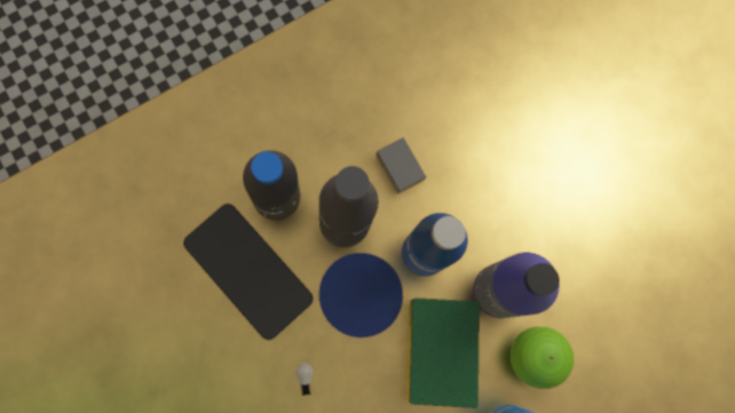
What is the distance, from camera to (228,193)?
0.881 metres

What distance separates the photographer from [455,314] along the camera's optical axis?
2.760 ft

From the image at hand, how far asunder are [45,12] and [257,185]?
1427 millimetres

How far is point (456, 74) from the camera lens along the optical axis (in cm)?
92.3

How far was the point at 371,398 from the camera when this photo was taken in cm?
85.1

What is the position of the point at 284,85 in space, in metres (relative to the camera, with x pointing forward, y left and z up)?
(0.908, 0.101, 0.148)

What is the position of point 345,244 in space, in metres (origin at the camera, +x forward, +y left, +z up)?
(0.845, 0.025, -0.042)

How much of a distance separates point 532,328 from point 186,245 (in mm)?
401

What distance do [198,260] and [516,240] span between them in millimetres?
372

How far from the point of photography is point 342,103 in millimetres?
909

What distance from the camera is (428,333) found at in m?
0.836

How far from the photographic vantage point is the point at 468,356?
32.85 inches

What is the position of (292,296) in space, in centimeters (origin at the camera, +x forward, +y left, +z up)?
(85.7, 8.6, -10.3)

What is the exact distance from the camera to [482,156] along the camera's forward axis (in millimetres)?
907

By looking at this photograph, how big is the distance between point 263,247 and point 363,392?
199mm

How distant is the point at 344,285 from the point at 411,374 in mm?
125

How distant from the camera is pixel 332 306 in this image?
862 millimetres
